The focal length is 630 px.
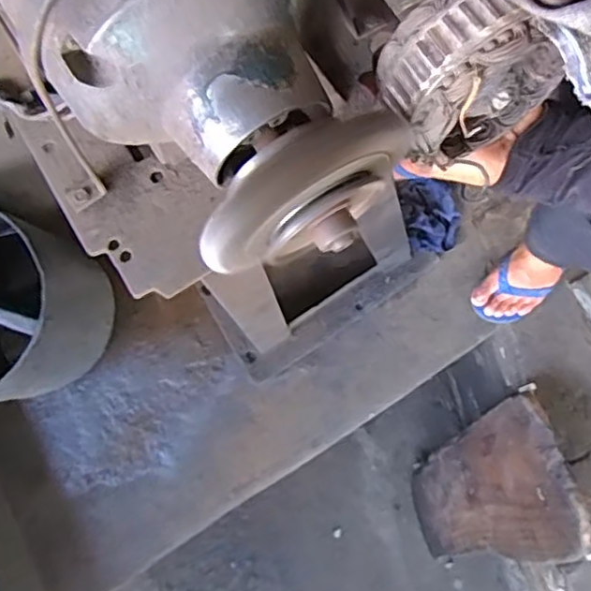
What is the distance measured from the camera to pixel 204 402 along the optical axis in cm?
127.3

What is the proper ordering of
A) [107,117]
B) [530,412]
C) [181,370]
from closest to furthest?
[107,117] → [530,412] → [181,370]

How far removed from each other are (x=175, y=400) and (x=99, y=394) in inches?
5.91

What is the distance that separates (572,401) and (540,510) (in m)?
0.209

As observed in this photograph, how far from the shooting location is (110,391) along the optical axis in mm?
1296

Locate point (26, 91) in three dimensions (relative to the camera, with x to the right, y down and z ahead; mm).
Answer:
(-214, -167, 506)

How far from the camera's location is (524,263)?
1152 millimetres

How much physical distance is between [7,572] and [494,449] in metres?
0.933

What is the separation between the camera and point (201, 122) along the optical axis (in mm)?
303

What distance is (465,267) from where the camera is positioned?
1.231m

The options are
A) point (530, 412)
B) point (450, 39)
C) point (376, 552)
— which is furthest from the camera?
point (376, 552)

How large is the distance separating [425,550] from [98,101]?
1955mm

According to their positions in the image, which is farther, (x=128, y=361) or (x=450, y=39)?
(x=128, y=361)

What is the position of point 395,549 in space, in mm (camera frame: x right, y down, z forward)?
(317, 755, 2023)

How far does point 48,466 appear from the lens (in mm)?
1298

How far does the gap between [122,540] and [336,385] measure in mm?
483

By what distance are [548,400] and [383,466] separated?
3.012 ft

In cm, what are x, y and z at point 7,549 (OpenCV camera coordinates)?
(-49.8, 43.2, 122.1)

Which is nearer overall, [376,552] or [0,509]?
[0,509]

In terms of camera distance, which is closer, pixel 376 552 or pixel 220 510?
pixel 220 510

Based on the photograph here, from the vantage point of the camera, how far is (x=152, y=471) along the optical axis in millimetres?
1275

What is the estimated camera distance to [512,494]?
1304 millimetres

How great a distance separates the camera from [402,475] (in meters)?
2.032
